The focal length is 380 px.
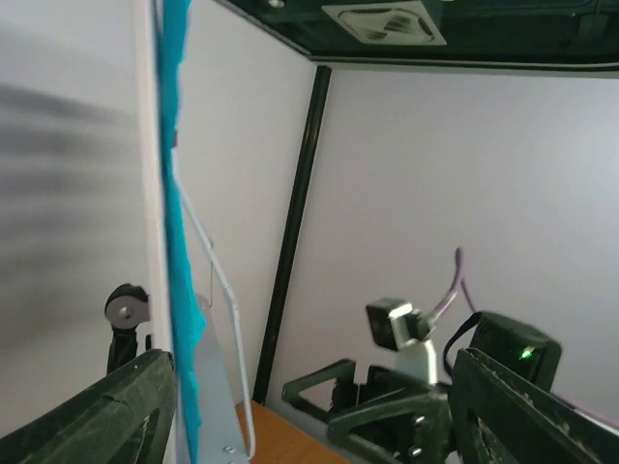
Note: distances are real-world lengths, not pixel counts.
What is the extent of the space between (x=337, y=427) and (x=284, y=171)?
77.3 centimetres

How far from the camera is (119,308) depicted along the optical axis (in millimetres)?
314

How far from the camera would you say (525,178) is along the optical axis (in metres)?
0.734

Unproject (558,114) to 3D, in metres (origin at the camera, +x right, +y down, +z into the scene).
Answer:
(0.474, -0.223, 0.703)

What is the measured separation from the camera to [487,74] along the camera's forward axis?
2.523 feet

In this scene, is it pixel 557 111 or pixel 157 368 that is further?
pixel 557 111

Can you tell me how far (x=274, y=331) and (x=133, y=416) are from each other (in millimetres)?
1041

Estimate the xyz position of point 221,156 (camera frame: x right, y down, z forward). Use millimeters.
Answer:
(-173, -158, 777)

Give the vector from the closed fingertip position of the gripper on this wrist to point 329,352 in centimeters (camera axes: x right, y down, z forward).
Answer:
(6.0, 28.2, 91.1)

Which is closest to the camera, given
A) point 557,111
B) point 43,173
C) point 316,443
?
point 43,173

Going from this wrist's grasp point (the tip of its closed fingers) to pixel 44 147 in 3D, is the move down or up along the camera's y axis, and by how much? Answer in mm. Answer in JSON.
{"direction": "up", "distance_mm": 151}

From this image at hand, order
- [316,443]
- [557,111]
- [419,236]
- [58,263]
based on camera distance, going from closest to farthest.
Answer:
[58,263] → [557,111] → [419,236] → [316,443]

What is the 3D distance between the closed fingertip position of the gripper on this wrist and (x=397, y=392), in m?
0.212

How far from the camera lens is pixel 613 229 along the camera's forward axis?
2.170 ft

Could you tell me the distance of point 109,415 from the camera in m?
0.066

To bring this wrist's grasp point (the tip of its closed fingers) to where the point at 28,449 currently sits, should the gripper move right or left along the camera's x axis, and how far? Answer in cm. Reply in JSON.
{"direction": "left", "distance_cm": 4.0}

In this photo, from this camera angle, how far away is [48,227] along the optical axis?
53.7 cm

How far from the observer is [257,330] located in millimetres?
1041

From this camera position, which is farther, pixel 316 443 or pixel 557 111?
pixel 316 443

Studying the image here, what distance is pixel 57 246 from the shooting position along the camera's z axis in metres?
0.553

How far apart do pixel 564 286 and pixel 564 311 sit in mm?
47

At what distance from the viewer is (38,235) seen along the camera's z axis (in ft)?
1.731

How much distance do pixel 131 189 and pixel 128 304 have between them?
1.201 feet

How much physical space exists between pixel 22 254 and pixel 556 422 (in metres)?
0.631

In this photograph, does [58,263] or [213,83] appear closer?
[58,263]

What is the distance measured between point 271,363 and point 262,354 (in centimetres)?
4.2

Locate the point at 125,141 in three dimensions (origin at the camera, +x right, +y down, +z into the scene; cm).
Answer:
(-28.8, -14.6, 59.8)
